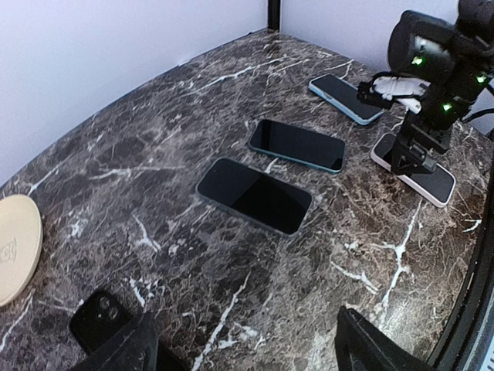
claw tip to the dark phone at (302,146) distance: 33.9 centimeters
